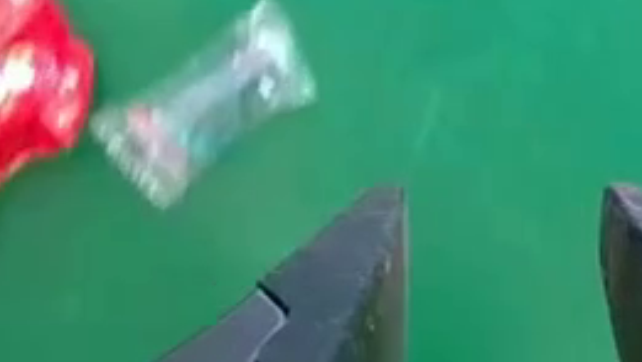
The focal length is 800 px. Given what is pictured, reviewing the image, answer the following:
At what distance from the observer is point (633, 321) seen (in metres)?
0.091

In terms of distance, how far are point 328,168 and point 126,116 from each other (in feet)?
0.236

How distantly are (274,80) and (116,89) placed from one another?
0.182 feet

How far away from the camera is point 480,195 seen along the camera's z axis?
0.282 meters

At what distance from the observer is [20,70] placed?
286 mm

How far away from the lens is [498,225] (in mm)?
281

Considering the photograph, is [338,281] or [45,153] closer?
[338,281]

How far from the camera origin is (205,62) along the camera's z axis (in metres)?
0.293

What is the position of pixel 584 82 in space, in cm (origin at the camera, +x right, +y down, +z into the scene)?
(9.8, -3.6, 28.5)

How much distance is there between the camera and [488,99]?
0.941 feet

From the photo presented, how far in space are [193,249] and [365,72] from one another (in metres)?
0.086

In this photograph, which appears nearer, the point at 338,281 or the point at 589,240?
the point at 338,281

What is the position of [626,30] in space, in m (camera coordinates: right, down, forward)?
(0.116, -0.056, 0.287)

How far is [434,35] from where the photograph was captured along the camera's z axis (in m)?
0.291

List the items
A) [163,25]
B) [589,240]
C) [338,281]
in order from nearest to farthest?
[338,281] → [589,240] → [163,25]

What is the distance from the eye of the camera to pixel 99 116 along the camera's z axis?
29.4 cm

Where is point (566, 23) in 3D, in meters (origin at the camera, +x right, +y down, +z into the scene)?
(0.093, -0.059, 0.289)

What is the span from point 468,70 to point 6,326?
7.02 inches

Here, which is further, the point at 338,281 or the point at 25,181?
the point at 25,181

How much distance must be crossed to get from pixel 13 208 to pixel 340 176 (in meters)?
0.111

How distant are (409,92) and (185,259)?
96mm

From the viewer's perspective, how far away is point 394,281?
0.091m

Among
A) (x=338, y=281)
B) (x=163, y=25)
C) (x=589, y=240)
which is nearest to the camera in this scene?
(x=338, y=281)
